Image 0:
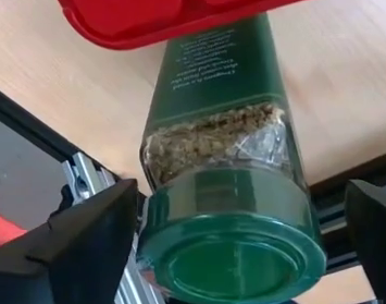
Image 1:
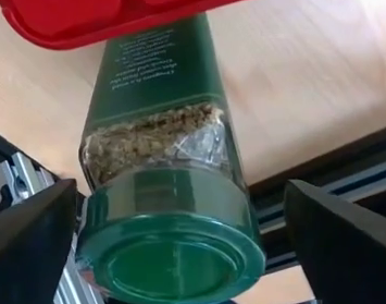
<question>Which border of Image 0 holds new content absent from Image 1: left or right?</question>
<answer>left</answer>
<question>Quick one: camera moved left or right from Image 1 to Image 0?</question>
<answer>left</answer>
